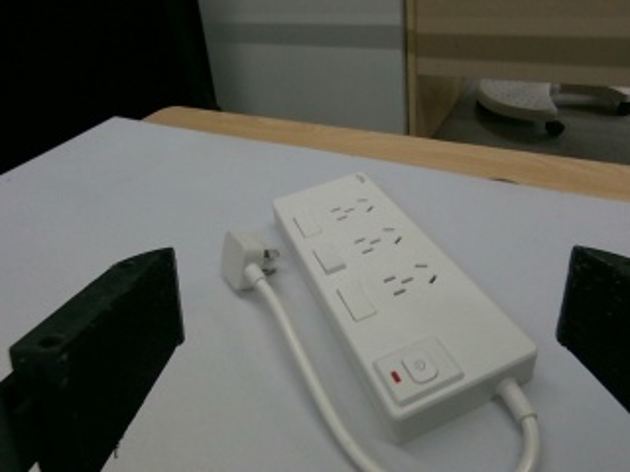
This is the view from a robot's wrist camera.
- Which is nearest the camera out of the surface at (355,280) and the surface at (235,28)?
(1) the surface at (355,280)
(2) the surface at (235,28)
- (1) the surface at (355,280)
- Which is closer to the camera if you compare the surface at (178,168) and the surface at (223,32)?
(1) the surface at (178,168)
(2) the surface at (223,32)
- (1) the surface at (178,168)
- Compute the norm of the vector from the surface at (178,168) to the surface at (355,280).
(1) 186 mm
(2) 302 mm
- (2) 302 mm
- Give the depth of the surface at (473,260) relative to the camera.
(1) 549 mm
(2) 989 mm
(3) 1783 mm
(4) 304 mm
- (4) 304 mm
- So how far away from us is the surface at (552,229) in this picture?
(1) 317 mm
(2) 692 mm
- (1) 317 mm
- What's the camera depth reading for the surface at (314,120)?
(1) 1076 mm
(2) 4057 mm
(3) 1675 mm
(4) 2606 mm
- (3) 1675 mm
